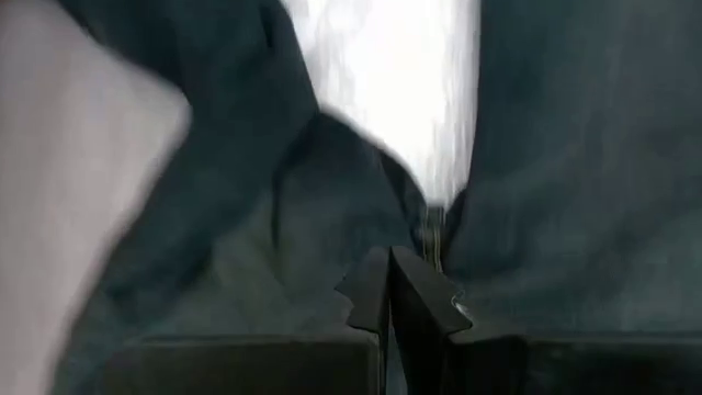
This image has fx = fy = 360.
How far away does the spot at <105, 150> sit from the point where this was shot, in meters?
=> Maybe 0.236 meters.
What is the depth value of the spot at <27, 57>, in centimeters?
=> 25.0 centimeters, roughly.
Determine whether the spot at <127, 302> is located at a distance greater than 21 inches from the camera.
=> no
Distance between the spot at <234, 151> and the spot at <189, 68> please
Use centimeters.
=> Around 6.7 centimeters, point to point.
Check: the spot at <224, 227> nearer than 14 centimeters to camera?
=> no
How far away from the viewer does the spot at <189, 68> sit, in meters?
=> The depth is 0.242 meters.
